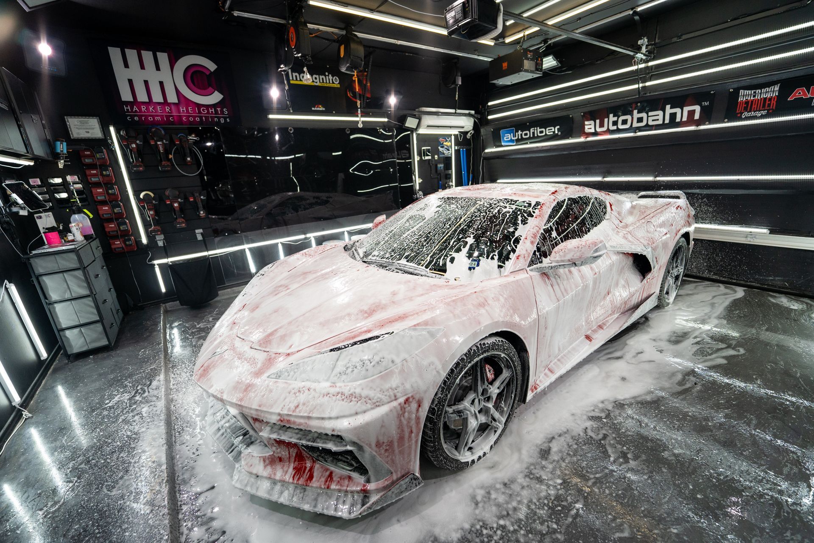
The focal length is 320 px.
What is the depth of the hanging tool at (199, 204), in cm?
435.2
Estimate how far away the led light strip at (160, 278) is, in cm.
421.3
